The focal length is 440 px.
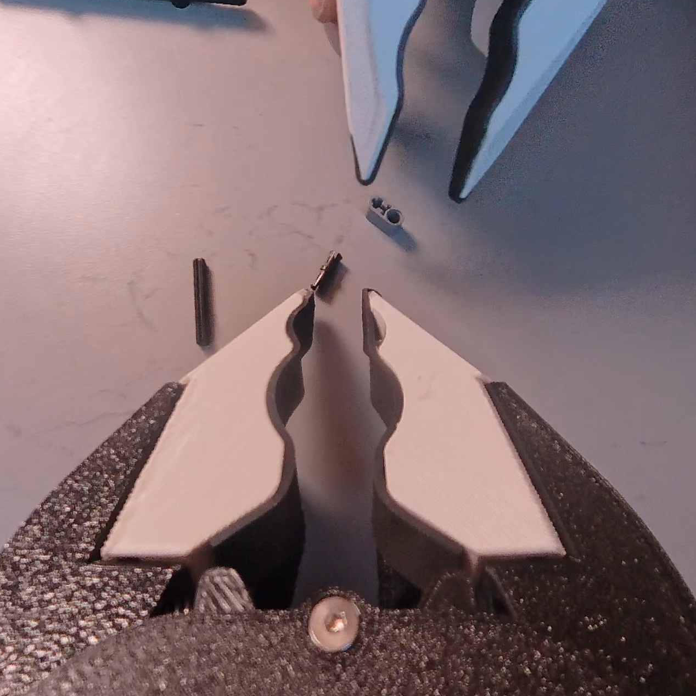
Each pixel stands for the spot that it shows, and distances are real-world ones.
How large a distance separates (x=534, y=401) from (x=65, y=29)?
0.759 feet

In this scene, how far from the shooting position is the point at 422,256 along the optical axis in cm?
17.1

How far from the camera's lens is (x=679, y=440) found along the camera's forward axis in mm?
167

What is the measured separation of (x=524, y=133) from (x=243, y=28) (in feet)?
0.418

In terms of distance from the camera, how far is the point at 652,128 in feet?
0.662

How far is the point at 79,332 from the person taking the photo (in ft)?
0.482

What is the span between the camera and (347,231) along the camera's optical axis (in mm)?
169

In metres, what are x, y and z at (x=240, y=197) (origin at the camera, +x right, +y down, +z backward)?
(-0.041, -0.057, -0.166)

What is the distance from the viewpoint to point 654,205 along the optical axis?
0.191 metres

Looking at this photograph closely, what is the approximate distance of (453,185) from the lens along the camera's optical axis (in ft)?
0.504

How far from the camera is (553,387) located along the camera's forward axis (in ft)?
0.542

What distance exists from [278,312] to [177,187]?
0.257 ft

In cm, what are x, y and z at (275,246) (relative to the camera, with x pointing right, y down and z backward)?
(-2.7, -3.8, -16.4)

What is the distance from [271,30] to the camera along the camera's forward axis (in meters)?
0.186

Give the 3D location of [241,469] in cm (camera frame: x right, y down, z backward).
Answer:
(-1.8, 2.1, -7.6)

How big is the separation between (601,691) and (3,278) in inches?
7.26
